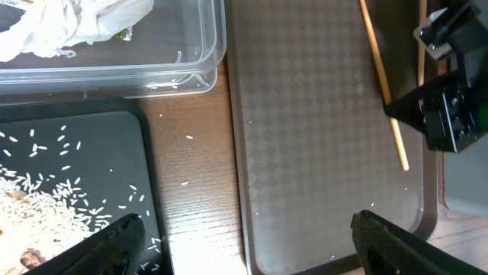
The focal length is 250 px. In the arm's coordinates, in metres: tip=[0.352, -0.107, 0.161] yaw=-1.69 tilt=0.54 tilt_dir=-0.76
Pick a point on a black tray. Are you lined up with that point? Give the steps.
Black tray: at (112, 163)
Going straight down, the gripper lands at: (189, 165)
Gap right in the image: about -0.070 m
Gap up in the image: about 0.005 m
Image right, in the arm's axes = (cos(yaw), sin(yaw)) = (cos(-1.69), sin(-1.69)) = (-0.119, -0.993)
Image up, in the arm's axes = (-sin(yaw), cos(yaw)) = (0.993, -0.119)
Move = gap right * image right + gap up * image up = -0.070 * (-0.119, -0.993) + 0.005 * (0.993, -0.119) = (0.013, 0.069) m
Target = tip + move = (0.352, -0.107) + (0.013, 0.069) = (0.365, -0.038) m
Distance to move = sqrt(0.013^2 + 0.069^2) = 0.070 m
Lined up (within 0.02 m)? 0.070 >= 0.02, so no
